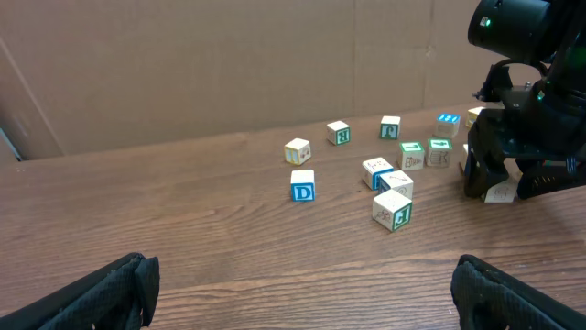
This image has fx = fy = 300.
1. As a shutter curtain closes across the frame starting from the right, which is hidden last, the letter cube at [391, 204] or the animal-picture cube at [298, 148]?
The animal-picture cube
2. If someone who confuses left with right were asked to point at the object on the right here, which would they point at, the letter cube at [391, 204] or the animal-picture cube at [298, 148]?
The animal-picture cube
